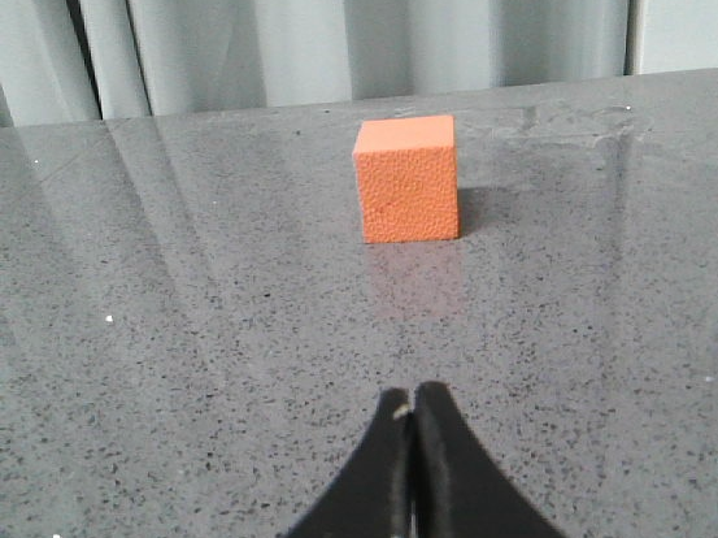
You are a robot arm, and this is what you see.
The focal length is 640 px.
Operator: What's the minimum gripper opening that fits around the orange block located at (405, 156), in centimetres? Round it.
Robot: 6
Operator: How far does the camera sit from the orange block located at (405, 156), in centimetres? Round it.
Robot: 37
